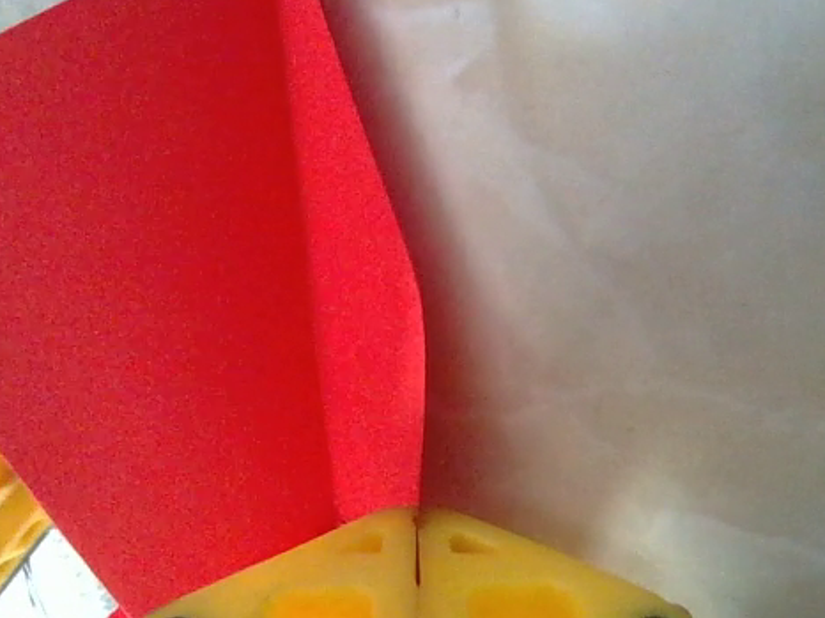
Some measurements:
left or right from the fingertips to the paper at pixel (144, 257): Left.
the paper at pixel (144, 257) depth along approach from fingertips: 3.1 centimeters.
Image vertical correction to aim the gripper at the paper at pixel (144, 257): Up.
